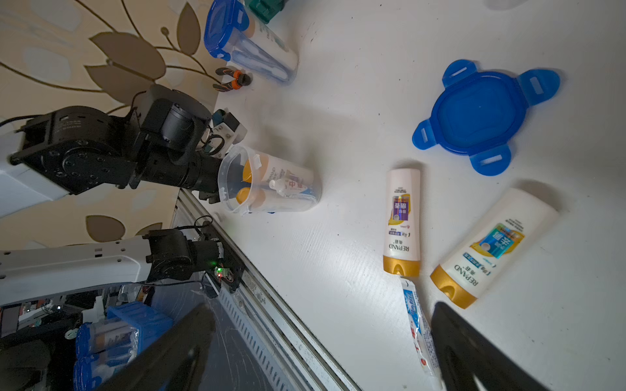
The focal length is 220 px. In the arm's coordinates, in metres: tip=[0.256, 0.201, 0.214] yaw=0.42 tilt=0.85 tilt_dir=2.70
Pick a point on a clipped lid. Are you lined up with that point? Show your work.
Clipped lid: at (227, 17)
Going straight down, the gripper lands at: (419, 261)
Error right in the picture ≈ -0.214 m
Error up in the picture ≈ 0.311 m
Picture right, in the arm's axes = (cos(yaw), sin(yaw)) = (cos(0.42), sin(0.42)) = (0.913, 0.408)
Picture up, in the arm's axes = (-sin(yaw), cos(yaw)) = (-0.408, 0.913)
Move = error right · picture right + error up · picture up = -0.214 · (0.913, 0.408) + 0.311 · (-0.408, 0.913) = (-0.322, 0.197) m
New position = tip + move = (0.256, 0.201) + (-0.322, 0.197) = (-0.066, 0.398) m
Distance to move = √((-0.322)² + 0.197²) = 0.377 m
Lined up (within 0.02 m)? 0.377 ≥ 0.02, so no
